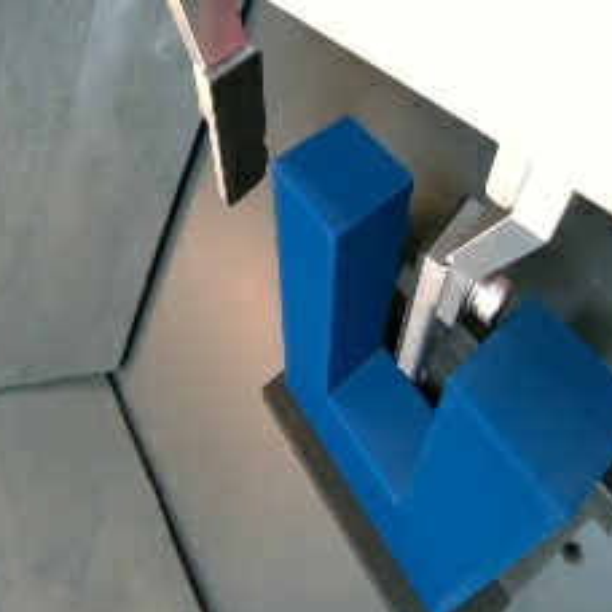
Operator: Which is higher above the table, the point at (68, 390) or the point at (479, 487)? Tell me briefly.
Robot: It's the point at (479, 487).
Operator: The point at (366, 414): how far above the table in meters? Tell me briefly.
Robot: Its height is 0.047m.
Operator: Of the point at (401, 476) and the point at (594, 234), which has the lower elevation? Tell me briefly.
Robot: The point at (594, 234) is lower.
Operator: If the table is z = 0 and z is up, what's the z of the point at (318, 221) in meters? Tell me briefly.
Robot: It's 0.095m up.
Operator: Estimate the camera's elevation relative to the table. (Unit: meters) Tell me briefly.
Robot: It's 0.188m up.
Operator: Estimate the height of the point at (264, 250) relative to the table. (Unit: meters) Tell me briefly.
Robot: It's 0.000m up.
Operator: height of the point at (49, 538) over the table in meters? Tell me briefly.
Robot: Its height is 0.062m.
